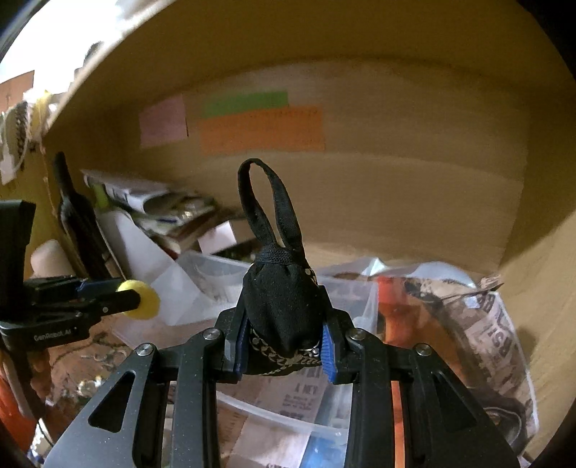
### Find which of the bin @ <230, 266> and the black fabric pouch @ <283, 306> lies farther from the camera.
the bin

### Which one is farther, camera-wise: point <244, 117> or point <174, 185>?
point <174, 185>

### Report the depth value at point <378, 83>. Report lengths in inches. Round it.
approximately 8 inches

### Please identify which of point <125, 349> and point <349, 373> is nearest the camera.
point <349, 373>

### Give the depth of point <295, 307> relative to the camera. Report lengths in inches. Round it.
approximately 4 inches

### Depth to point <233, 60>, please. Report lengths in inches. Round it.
approximately 8 inches

